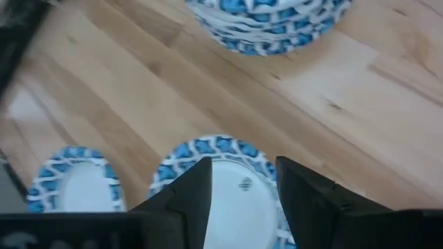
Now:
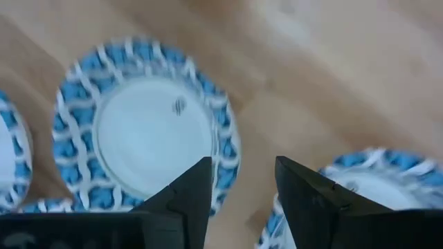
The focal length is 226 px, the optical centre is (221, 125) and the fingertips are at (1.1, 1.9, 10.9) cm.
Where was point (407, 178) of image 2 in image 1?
out of view
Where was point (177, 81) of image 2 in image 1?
[246, 164]
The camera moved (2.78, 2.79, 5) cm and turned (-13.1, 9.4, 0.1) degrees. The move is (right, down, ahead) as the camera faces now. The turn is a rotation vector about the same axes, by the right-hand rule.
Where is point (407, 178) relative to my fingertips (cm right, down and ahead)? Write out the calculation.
Match in image 1: out of view, so can't triangulate
Depth ~ 17.9 cm
Right of the camera ~ 14.9 cm
Down from the camera ~ 4.2 cm
Offset = (right, down, depth) - fingertips = (14.9, 4.2, 17.9) - (1.1, 1.9, 10.9) = (13.8, 2.3, 7.0) cm
Between the fingers? no
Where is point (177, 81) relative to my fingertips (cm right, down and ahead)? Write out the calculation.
Match in image 1: (246, 164)
Lens distortion: small
Corrected for the turn = (246, 164) rotated by (13.1, -9.4, -0.1) degrees = (209, 112)
Shift in x = 209 - 177 = 32 px
Pixels from centre = 209 - 221 = -12 px
Depth = (focal length * move right - pixels from centre * move ahead) / shift = (226 * 2.78 - (-12) * 5) / 32 = (628.28 - (-60)) / 32 = 688.28 / 32 = 21.5 cm
Right of the camera = (x - centre x) * depth / focal length = (177 - 221) * 21.5 / 226 = -4.2 cm
Down from the camera = (y - centre y) * depth / focal length = (81 - 125) * 21.5 / 226 = -4.2 cm
Offset = (right, down, depth) - fingertips = (-4.2, -4.2, 21.5) - (1.1, 1.9, 10.9) = (-5.3, -6.1, 10.6) cm
Between the fingers? no
